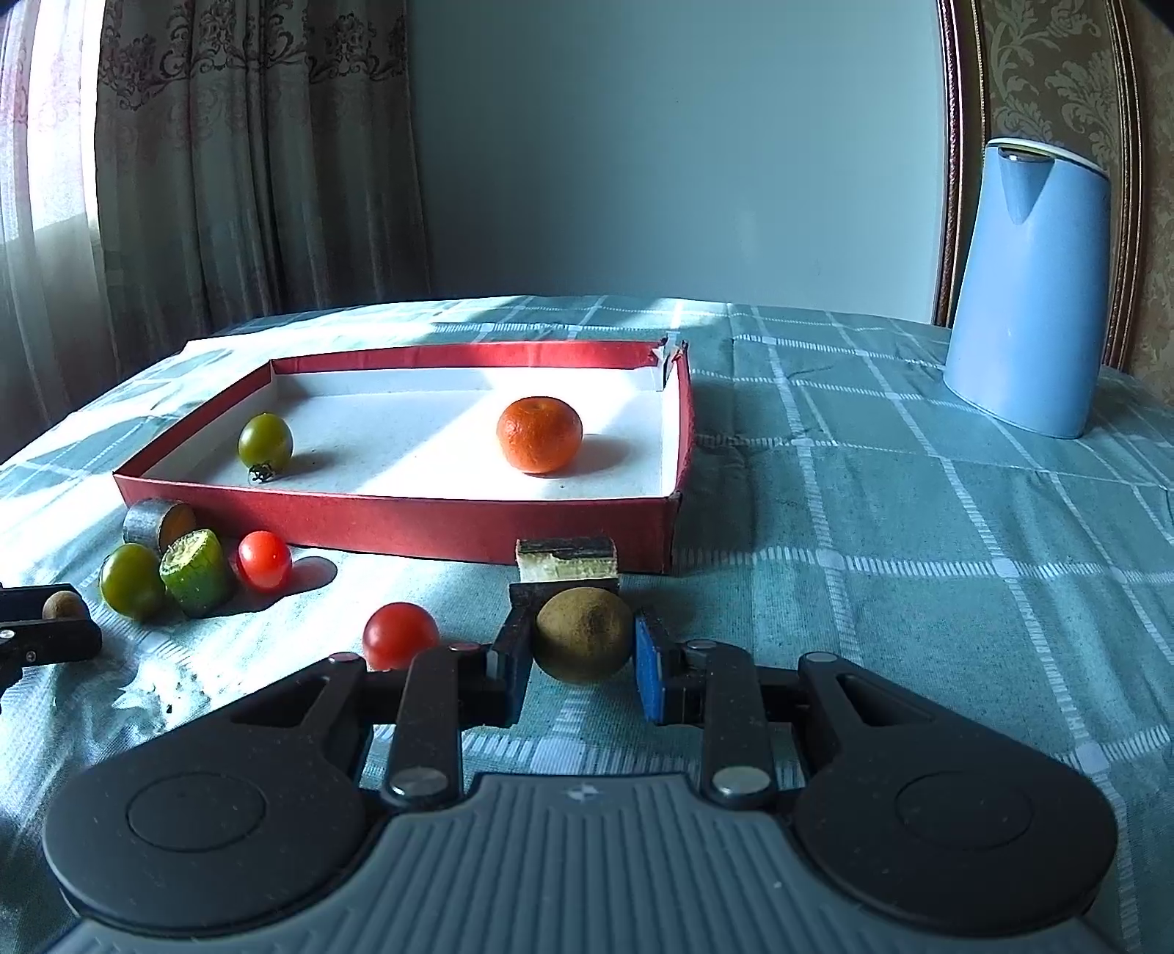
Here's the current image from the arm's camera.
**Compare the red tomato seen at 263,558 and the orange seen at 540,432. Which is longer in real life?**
the orange

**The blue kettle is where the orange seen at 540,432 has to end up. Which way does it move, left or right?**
right

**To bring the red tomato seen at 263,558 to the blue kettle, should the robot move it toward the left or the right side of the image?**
right

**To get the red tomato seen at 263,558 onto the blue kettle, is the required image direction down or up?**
up

